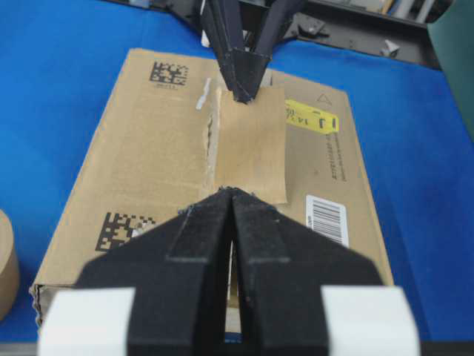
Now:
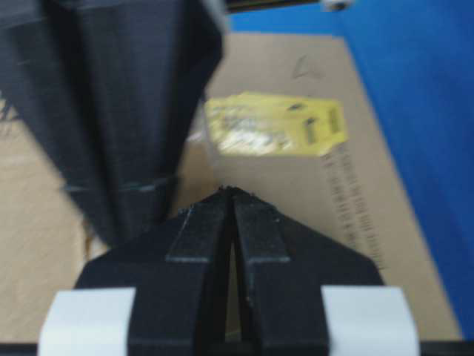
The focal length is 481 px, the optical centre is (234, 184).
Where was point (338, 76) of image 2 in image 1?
[340, 107]
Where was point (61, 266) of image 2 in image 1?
[198, 138]
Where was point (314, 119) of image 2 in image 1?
[323, 119]
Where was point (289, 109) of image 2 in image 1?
[313, 112]
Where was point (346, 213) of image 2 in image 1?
[332, 157]
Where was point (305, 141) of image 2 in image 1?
[317, 126]
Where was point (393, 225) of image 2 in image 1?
[354, 168]
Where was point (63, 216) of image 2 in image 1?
[199, 121]
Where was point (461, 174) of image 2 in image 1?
[406, 203]
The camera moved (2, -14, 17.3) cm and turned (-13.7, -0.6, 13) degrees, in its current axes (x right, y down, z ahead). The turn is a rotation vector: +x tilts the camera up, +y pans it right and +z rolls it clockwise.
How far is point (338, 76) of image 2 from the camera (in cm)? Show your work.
Match in image 1: (340, 107)
Lens distortion: small
With the camera's turn undone = (340, 107) rotated by (13.7, 0.6, -13) degrees = (318, -43)
Shift in y = -43 - 76 = -119 px
Pixels from centre = -43 - 184 = -227 px
Depth = (focal length * move down - pixels from centre * move ahead) / shift = (481 * (-14) - (-227) * 17.3) / (-119) = (-6734 - (-3927.1)) / (-119) = -2806.9 / (-119) = 23.6 cm
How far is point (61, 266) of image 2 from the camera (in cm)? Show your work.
Match in image 1: (198, 138)
Lens distortion: small
With the camera's turn undone = (198, 138) rotated by (13.7, 0.6, -13) degrees = (178, 27)
Shift in y = 27 - 266 = -239 px
Pixels from centre = 27 - 184 = -157 px
Depth = (focal length * move down - pixels from centre * move ahead) / shift = (481 * (-14) - (-157) * 17.3) / (-239) = (-6734 - (-2716.1)) / (-239) = -4017.9 / (-239) = 16.8 cm
